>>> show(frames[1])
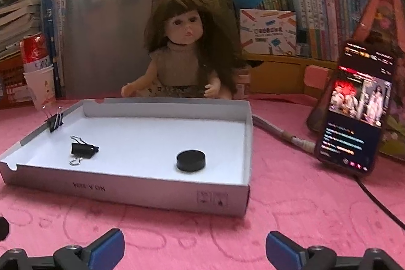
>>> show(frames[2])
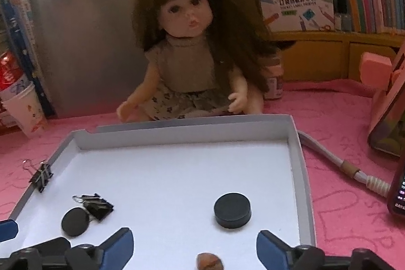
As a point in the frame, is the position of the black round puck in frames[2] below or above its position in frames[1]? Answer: below
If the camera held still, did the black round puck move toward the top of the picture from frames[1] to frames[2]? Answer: no
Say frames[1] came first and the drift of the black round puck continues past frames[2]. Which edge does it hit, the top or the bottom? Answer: the bottom
